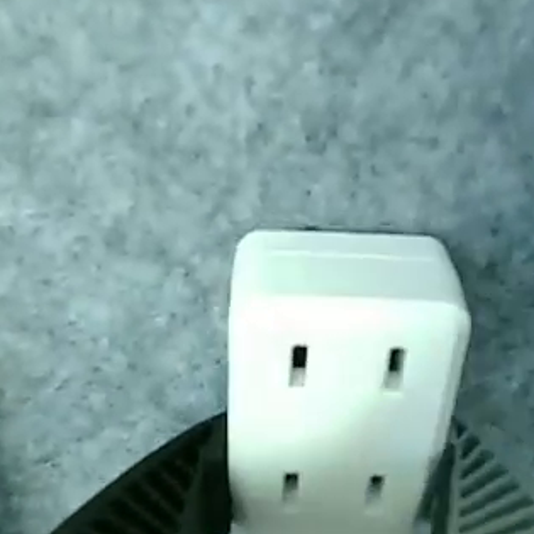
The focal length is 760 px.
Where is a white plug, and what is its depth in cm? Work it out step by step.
Pixel: (350, 324)
Endpoints: (229, 395), (452, 401)
Size in pixels = √((452 - 229)² + (401 - 395)²) = 223 px
True size ≈ 3.0 cm
Depth = focal length × true size / size in pixels = 760 × 3.0 / 223 = 10.2 cm
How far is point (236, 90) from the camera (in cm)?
9.8
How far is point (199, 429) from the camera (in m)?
0.116
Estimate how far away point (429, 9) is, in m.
0.094
